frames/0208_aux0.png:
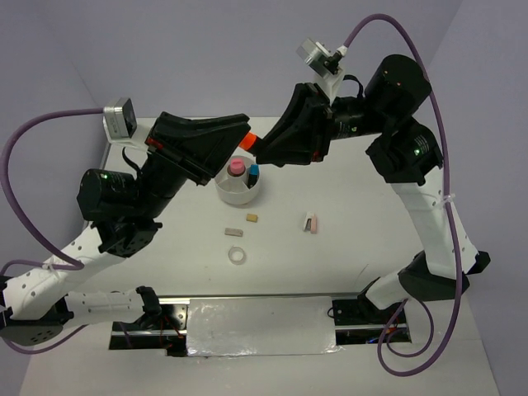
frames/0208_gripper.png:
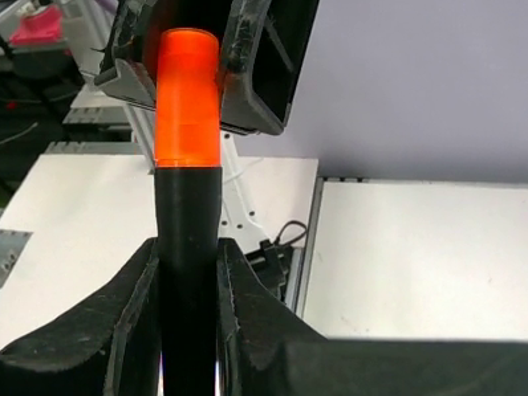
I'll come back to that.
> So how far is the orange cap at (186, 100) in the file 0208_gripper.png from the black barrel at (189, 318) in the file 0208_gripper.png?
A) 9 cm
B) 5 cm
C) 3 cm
B)
